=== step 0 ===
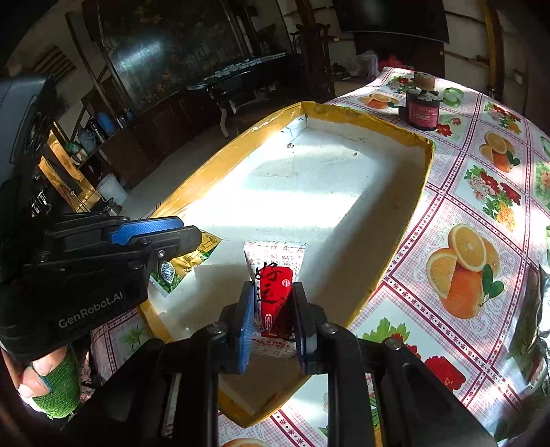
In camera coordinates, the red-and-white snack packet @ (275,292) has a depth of 109 millimetres.
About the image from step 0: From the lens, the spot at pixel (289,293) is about 110 millimetres away.
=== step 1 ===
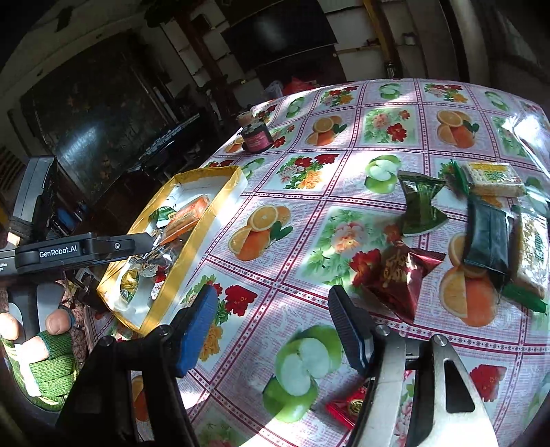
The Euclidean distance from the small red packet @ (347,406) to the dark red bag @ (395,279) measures 92 millimetres.
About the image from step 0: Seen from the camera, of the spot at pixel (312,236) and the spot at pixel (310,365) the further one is the spot at pixel (312,236).
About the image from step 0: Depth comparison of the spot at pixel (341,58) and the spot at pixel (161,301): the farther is the spot at pixel (341,58).
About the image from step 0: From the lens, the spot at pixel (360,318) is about 126 millimetres away.
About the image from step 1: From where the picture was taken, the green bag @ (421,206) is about 151 millimetres away.
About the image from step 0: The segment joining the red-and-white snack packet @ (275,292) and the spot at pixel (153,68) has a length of 2986 millimetres.
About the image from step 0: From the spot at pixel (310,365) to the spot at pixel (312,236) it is 120 millimetres.
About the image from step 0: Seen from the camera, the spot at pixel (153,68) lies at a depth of 1702 millimetres.
